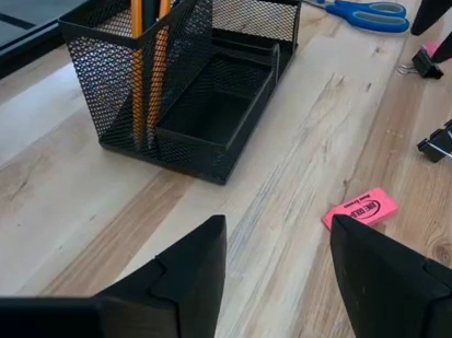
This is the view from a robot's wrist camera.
Operator: Would pushing the orange pencil at x=160, y=36 away from the pink eraser at x=371, y=206 send it rightward in this image?
Robot: no
Operator: If you crop this photo a little at a time from the top edge, which of the orange pencil at x=160, y=36 or the tiny black binder clip at x=449, y=138 gets cut off first?
Robot: the orange pencil
Operator: If a level laser beam moves downward across the image from its top, which of the pink eraser at x=371, y=206 or the orange pencil at x=160, y=36 does it cross first?
Robot: the orange pencil
Operator: To stop the pink eraser at x=371, y=206 from being pushed sideways into the orange pencil at x=160, y=36, which side of the pink eraser at x=371, y=206 should a stopper go on, right or left, as the camera sees it?
Robot: left
